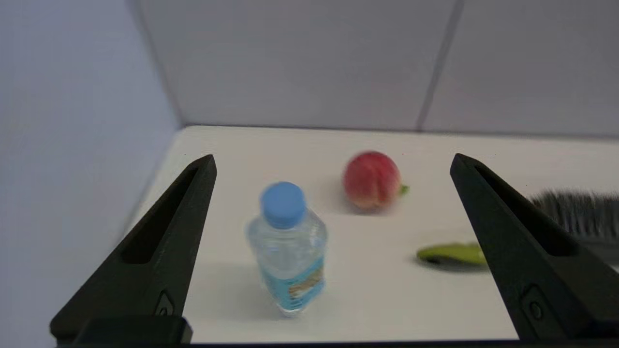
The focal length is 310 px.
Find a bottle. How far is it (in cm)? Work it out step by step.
Pixel: (287, 232)
Edge pixels: (257, 259), (326, 234)
Size in pixels = √((326 - 257)² + (259 - 234)²) = 73 px
True size ≈ 6.1 cm
Distance = focal length × true size / size in pixels = 310 × 6.1 / 73 = 25.9 cm
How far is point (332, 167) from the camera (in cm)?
47.7
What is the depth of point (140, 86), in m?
0.42
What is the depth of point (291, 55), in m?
0.44
